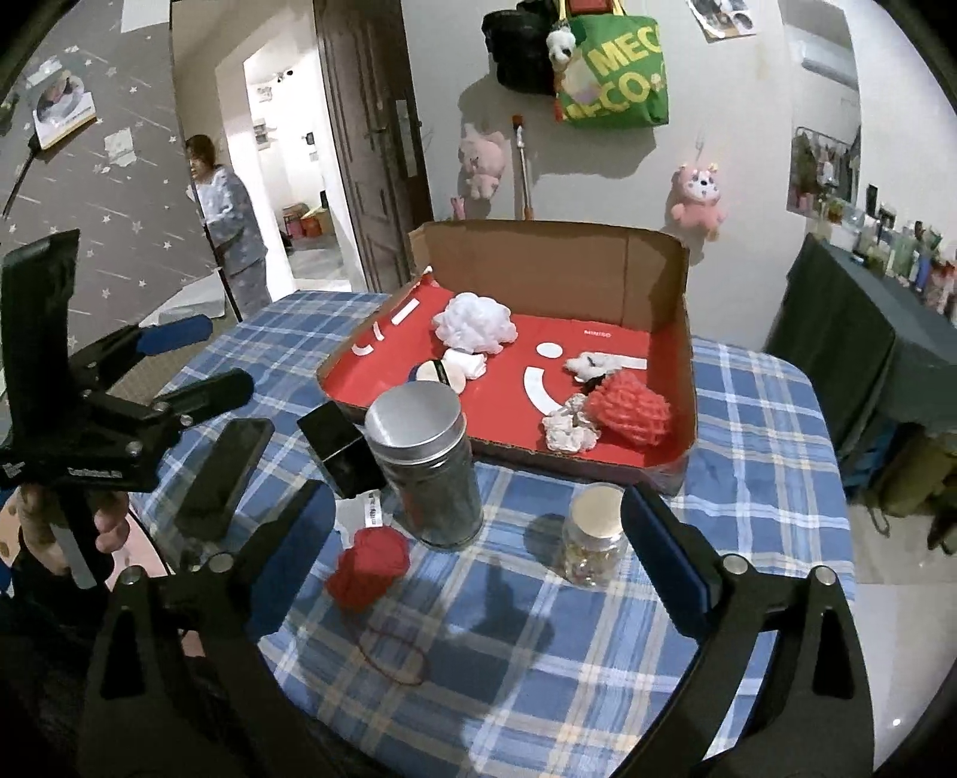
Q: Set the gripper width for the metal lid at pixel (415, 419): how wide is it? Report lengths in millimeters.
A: ~54 mm
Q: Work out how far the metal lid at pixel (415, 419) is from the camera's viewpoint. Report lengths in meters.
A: ~0.202 m
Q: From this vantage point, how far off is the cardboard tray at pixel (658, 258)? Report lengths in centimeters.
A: ~39.0 cm
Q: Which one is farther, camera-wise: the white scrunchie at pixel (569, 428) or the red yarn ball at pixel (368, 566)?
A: the white scrunchie
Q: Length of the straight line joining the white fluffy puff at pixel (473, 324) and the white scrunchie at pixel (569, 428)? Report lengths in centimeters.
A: ~16.6 cm
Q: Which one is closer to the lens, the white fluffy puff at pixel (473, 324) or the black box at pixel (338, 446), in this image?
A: the black box
